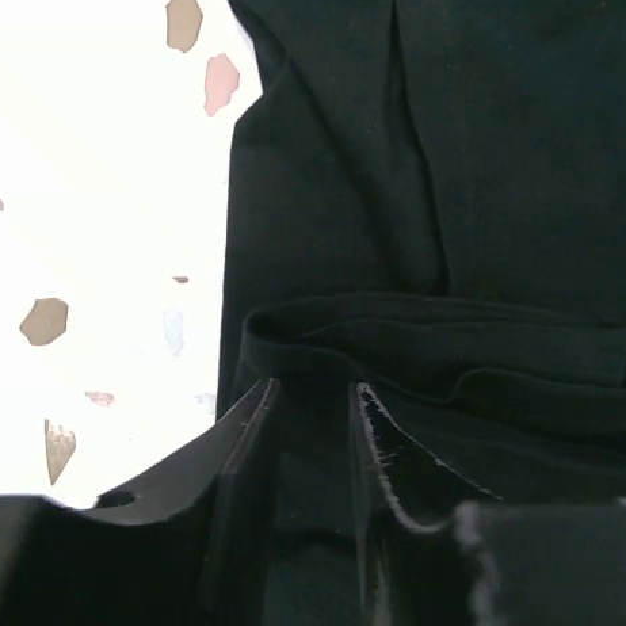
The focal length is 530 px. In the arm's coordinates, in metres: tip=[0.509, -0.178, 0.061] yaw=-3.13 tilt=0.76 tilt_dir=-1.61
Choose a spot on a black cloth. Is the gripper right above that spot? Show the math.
Black cloth: pixel (499, 199)
Spot straight below the gripper: (313, 379)
Offset right in the picture ≈ 0.063 m
Offset up in the picture ≈ 0.057 m
Picture right, in the arm's axes = (cos(yaw), sin(yaw)) = (cos(-3.13), sin(-3.13)) = (-1.000, -0.012)
Picture up, in the arm's axes = (-sin(yaw), cos(yaw)) = (0.012, -1.000)
Move = offset right × picture right + offset up × picture up = 0.063 × (-1.000, -0.012) + 0.057 × (0.012, -1.000) = (-0.062, -0.058) m
Goal = tip + move = (0.509, -0.178) + (-0.062, -0.058) = (0.447, -0.236) m
Distance to move = √((-0.062)² + (-0.058)²) = 0.085 m
Lined up (within 0.02 m)? 0.085 ≥ 0.02, so no
